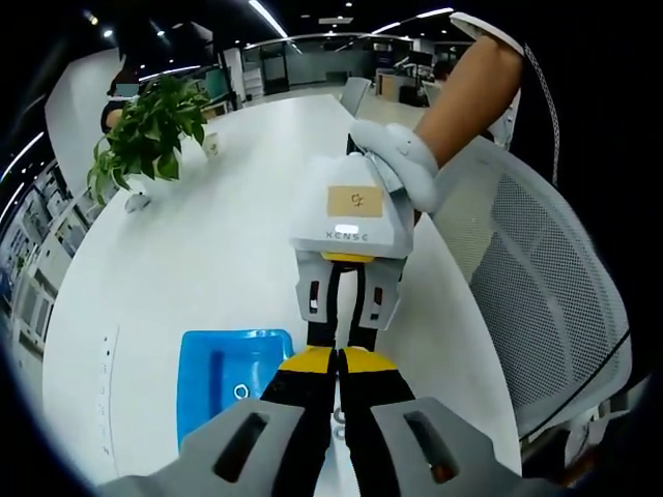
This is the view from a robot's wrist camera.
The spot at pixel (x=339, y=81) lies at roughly 4.95 meters from the camera.
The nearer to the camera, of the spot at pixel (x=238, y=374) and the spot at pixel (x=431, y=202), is the spot at pixel (x=431, y=202).
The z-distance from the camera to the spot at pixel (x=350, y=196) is 0.10 meters.
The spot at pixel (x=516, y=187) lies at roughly 0.23 meters from the camera.
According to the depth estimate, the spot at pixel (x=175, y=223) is 0.39 meters from the camera.
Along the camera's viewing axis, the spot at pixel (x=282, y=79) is 4.75 meters out.
